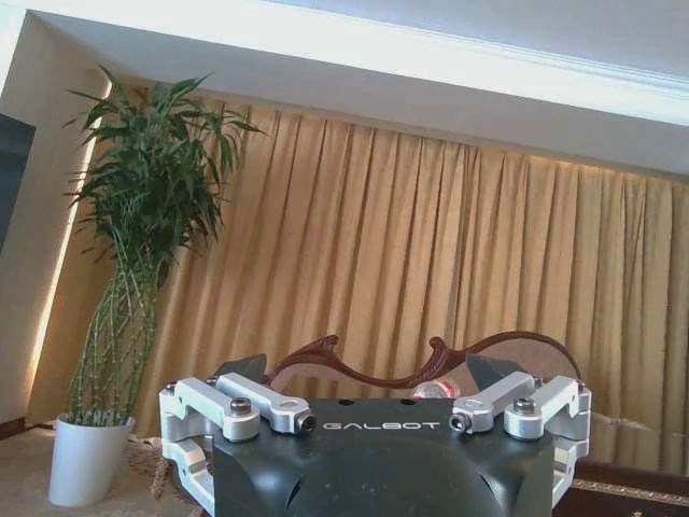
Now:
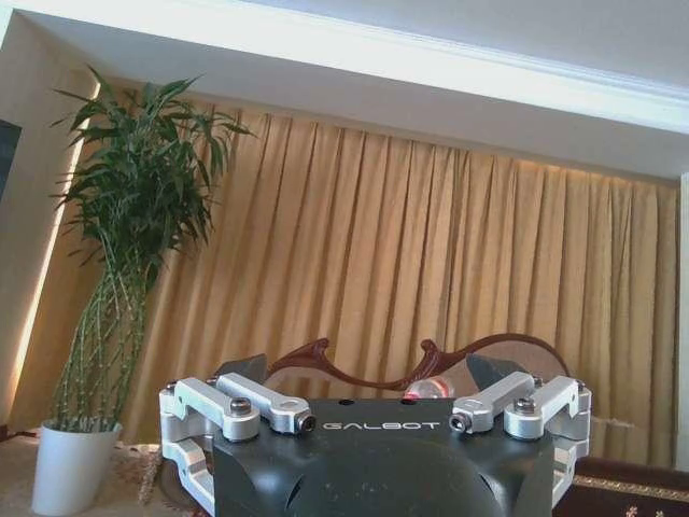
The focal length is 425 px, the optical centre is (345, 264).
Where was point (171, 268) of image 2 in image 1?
[182, 265]
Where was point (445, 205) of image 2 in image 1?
[454, 202]
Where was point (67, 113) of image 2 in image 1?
[79, 113]
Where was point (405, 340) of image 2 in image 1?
[414, 338]
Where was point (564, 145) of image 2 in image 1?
[576, 141]
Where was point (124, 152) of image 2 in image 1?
[135, 151]
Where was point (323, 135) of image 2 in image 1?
[332, 132]
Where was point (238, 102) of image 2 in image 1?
[248, 100]
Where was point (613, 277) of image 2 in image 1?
[625, 274]
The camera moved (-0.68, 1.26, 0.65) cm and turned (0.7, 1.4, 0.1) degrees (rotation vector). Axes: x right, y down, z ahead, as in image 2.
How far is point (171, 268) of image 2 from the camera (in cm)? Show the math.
Match in image 1: (182, 265)
Lens distortion: small
Corrected for the turn = (182, 265) rotated by (-0.7, -1.4, -0.1) degrees = (170, 271)
Parallax in y = 271 - 268 = 3 px, too small to triangulate
Estimated depth ~ 269.9 cm
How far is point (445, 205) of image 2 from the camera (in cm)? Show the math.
Match in image 1: (454, 202)
Lens distortion: small
Corrected for the turn = (454, 202) rotated by (-0.7, -1.4, -0.1) degrees = (443, 207)
Parallax in x = 443 - 445 = -2 px, too small to triangulate
Estimated depth ~ 290.7 cm
